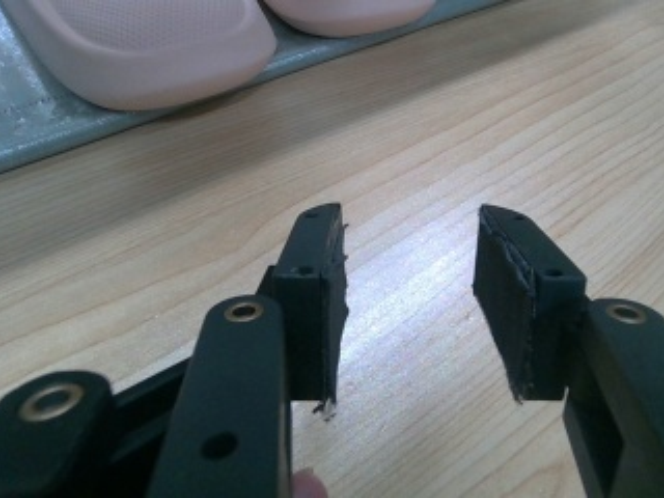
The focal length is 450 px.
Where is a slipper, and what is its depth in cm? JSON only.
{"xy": [142, 54], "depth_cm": 16.0}
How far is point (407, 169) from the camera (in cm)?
19.9
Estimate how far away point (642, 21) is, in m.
0.311
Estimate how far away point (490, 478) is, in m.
0.135
